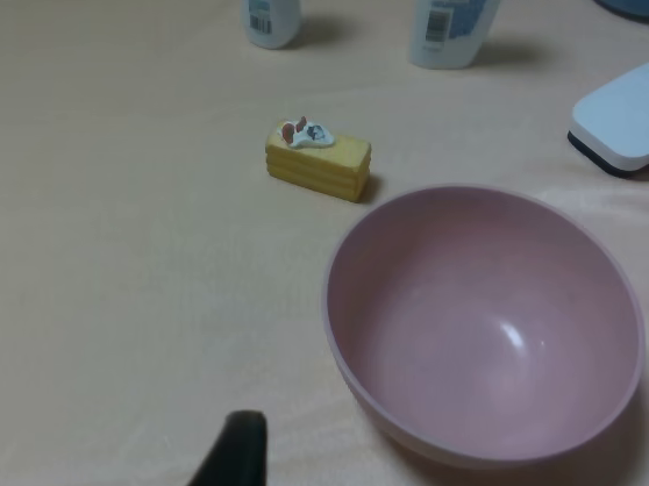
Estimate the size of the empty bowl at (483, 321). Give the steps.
Actual span ≈ 15.3 cm
Edges: (421, 190), (545, 459)
Apparent span = √((545 - 421)² + (459 - 190)²) = 296 px
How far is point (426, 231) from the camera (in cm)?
40.6
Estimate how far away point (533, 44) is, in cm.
57.7
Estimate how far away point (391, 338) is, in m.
0.405
